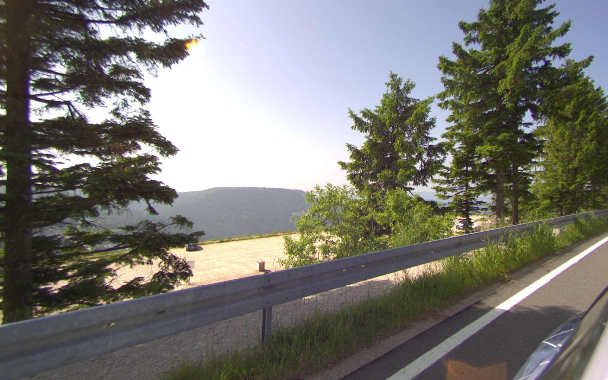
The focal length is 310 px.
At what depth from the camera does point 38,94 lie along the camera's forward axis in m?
5.29

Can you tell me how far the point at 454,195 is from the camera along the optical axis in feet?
62.4

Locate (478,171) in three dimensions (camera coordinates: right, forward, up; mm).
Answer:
(11175, 19608, 895)

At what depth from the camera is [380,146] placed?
12.1 m

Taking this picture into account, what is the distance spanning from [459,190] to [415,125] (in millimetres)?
8588

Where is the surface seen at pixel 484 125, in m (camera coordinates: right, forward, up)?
(9.91, 16.83, 3.12)

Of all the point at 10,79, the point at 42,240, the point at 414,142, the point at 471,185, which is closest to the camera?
the point at 10,79

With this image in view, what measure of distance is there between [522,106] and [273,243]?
116 ft

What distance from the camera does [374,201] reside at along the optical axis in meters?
11.9

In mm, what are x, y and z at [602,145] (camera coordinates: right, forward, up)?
(24749, 25735, 3249)

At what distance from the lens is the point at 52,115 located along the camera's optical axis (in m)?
6.36

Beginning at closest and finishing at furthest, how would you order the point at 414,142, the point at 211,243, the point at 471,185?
the point at 414,142
the point at 471,185
the point at 211,243

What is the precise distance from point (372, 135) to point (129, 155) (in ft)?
28.3

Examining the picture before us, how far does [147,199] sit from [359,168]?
340 inches

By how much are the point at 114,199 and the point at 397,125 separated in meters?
9.61

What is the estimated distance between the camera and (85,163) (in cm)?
788

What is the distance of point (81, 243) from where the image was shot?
701 centimetres

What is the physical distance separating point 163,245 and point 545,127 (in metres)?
49.0

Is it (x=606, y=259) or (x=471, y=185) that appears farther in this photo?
(x=471, y=185)

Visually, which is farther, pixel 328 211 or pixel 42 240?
pixel 328 211

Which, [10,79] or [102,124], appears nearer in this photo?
[10,79]

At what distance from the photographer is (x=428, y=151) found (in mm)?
12101

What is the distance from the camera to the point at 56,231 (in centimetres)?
656
